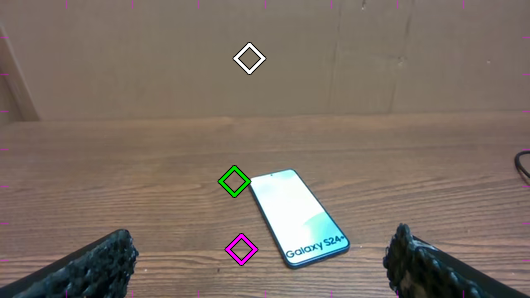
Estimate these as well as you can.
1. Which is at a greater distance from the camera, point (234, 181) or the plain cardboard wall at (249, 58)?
It's the plain cardboard wall at (249, 58).
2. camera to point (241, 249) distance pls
Roughly 30.0 centimeters.
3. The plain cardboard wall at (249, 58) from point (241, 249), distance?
Just about 40.1 centimeters.
